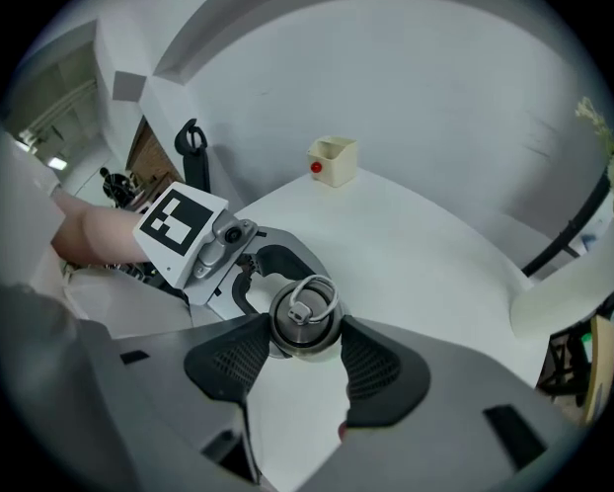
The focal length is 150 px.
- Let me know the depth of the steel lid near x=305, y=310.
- Estimated at 0.091 meters.
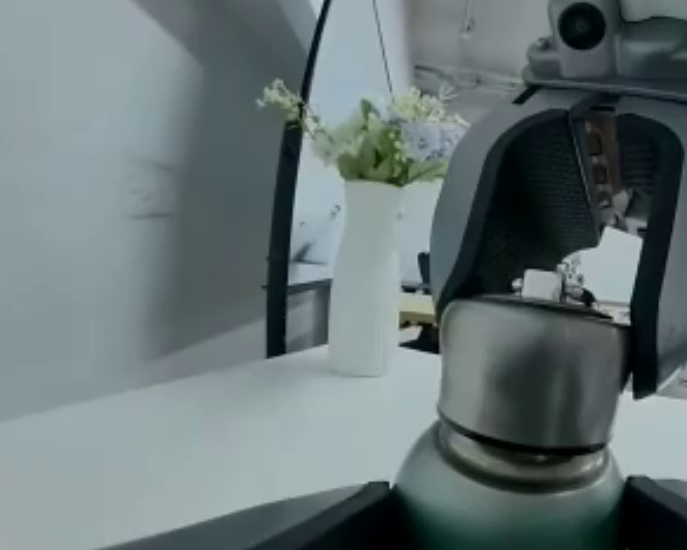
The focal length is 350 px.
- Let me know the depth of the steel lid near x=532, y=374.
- Estimated at 0.073 meters.
